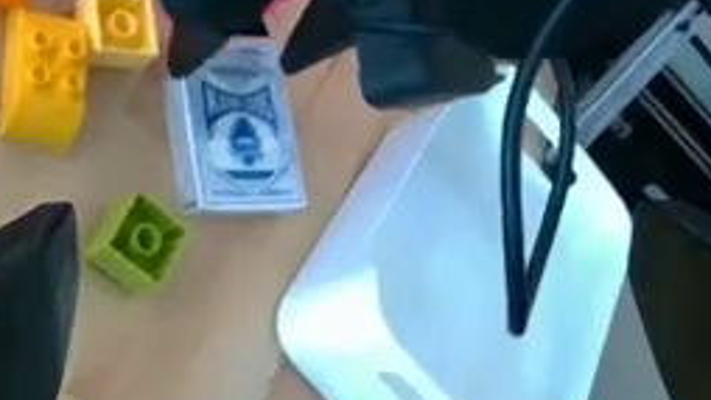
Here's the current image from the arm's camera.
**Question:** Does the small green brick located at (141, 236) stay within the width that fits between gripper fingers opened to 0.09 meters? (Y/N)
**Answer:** Y

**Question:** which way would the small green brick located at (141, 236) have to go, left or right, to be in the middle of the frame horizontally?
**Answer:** right

